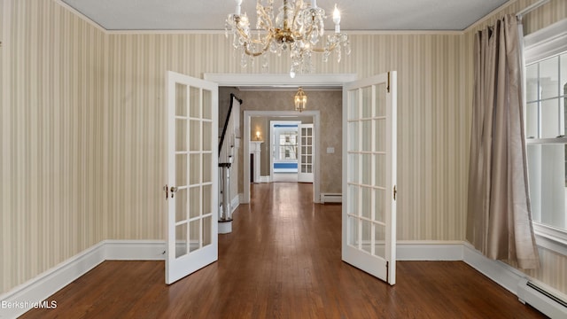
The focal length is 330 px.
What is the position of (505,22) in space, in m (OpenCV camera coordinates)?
(2.05, -1.27, 3.03)

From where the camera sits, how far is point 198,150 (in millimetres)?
3703

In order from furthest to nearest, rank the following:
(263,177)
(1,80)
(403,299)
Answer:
1. (263,177)
2. (403,299)
3. (1,80)

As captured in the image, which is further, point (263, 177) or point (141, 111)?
point (263, 177)

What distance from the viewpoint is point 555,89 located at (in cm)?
285

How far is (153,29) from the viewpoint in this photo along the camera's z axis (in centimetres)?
396

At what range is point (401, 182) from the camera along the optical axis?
4012 mm

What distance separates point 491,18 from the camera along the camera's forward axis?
3.51m

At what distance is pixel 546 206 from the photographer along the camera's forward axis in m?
2.99

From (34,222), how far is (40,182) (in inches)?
14.0

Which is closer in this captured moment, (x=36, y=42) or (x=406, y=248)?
(x=36, y=42)

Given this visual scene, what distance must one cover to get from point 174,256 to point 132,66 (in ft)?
7.72

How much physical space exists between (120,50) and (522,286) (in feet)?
16.3

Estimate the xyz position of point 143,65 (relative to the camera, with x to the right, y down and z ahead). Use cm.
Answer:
(-172, -116, 401)

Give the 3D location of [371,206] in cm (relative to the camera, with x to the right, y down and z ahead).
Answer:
(96, 52, 355)

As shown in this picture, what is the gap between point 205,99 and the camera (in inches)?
150

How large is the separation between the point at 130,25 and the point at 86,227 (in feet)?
7.79

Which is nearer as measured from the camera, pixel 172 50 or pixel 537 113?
pixel 537 113

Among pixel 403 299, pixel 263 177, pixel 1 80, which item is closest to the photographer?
pixel 1 80

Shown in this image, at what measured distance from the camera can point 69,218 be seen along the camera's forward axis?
334 centimetres

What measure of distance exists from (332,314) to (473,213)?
206 centimetres

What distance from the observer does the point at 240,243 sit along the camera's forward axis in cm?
466

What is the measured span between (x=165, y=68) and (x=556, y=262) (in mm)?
4442
